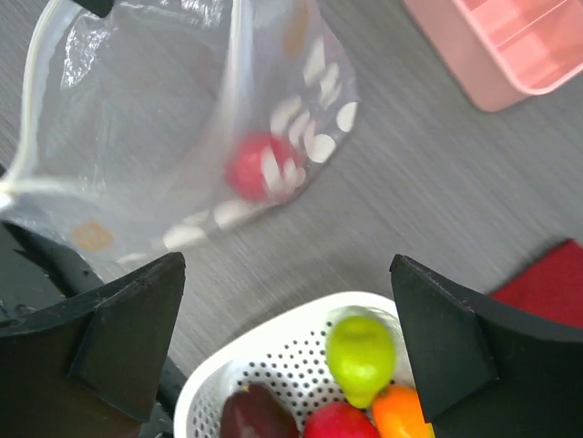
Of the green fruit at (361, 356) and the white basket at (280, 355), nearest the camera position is the green fruit.
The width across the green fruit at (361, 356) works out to 7 centimeters.
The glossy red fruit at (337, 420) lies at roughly 34 centimeters from the camera.
